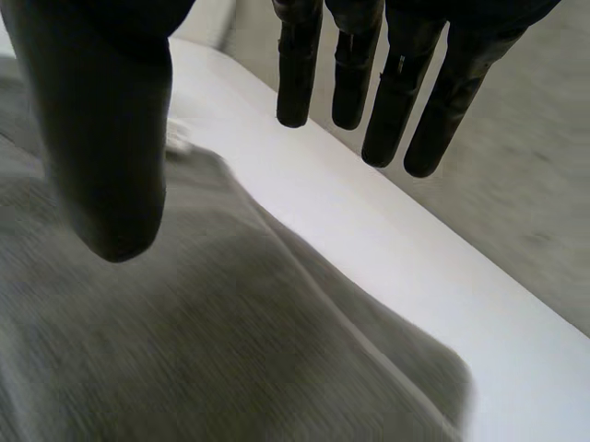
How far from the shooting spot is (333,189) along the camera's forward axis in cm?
52.6

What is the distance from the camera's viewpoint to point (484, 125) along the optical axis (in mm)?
565

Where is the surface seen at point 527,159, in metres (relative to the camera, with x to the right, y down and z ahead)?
(0.352, -0.087, 0.537)

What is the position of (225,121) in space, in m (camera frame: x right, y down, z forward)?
(-0.101, -0.148, 0.553)

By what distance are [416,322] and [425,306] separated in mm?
38

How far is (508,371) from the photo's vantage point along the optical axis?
37.5 centimetres

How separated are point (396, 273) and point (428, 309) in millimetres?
51

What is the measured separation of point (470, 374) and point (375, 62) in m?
0.53

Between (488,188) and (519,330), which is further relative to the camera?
(488,188)

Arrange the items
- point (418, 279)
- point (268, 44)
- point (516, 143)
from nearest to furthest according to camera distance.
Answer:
point (418, 279)
point (516, 143)
point (268, 44)

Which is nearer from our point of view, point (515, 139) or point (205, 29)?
point (515, 139)

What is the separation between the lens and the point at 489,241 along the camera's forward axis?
0.58 m

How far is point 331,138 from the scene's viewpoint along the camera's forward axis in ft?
2.32

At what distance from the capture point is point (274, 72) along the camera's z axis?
0.80 metres

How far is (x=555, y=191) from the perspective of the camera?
1.712ft

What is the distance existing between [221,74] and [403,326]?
601 mm

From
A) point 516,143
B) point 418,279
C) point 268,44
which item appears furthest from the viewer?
point 268,44

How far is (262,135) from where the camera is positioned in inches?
22.44

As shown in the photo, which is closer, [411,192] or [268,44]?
[411,192]

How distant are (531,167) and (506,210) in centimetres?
7.3

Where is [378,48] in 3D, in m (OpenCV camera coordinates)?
(0.155, -0.305, 0.648)

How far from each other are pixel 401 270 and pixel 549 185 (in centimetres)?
28.5

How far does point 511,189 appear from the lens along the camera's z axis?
55.5cm
